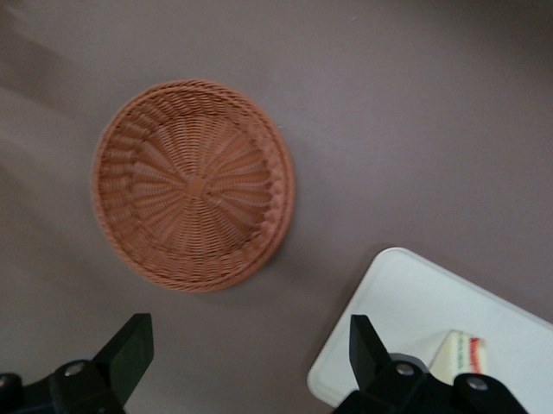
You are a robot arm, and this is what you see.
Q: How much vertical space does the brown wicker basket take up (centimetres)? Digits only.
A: 5.9
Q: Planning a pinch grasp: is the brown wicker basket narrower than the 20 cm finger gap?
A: No
